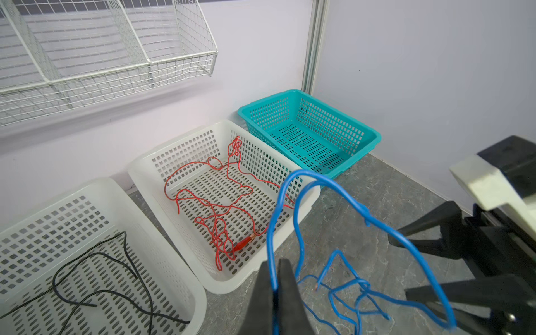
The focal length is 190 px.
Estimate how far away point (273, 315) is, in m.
0.067
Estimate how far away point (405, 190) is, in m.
0.514
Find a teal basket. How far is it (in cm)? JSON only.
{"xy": [322, 138], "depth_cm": 64.3}
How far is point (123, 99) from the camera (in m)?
0.410
